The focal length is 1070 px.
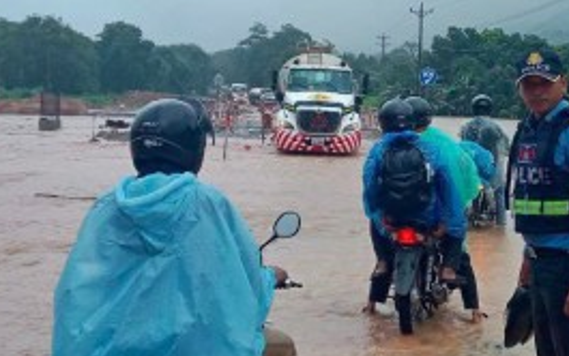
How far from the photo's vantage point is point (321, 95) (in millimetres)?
30665

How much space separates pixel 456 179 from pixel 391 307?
1.60 m

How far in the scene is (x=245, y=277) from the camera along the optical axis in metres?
3.65

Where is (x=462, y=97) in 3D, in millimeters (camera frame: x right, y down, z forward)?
(11514, -5193, 68397)

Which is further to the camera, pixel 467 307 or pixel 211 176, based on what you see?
pixel 211 176

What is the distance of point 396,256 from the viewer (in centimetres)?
762

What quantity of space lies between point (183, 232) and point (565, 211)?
1.83 metres

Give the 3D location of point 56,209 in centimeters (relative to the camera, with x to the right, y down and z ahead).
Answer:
(-328, 46, 1561)

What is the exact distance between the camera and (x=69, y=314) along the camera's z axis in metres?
3.48

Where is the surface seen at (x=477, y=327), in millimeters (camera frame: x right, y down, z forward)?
(1482, 1145, 8072)

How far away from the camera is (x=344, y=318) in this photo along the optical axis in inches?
331

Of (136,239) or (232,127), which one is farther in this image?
(232,127)

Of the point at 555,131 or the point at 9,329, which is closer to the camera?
the point at 555,131

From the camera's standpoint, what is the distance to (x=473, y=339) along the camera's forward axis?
7.68 m

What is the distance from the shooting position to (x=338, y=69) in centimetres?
3282

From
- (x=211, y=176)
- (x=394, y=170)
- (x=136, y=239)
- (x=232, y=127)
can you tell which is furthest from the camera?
(x=232, y=127)

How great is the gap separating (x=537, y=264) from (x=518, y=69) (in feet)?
2.96

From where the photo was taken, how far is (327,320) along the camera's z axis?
8.35 meters

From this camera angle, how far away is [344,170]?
24851 millimetres

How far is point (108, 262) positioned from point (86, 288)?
11cm

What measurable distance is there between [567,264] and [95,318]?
6.99 ft

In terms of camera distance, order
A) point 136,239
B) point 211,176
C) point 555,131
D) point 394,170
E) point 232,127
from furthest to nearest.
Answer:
point 232,127 > point 211,176 > point 394,170 > point 555,131 > point 136,239

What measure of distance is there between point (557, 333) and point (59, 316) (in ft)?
7.14
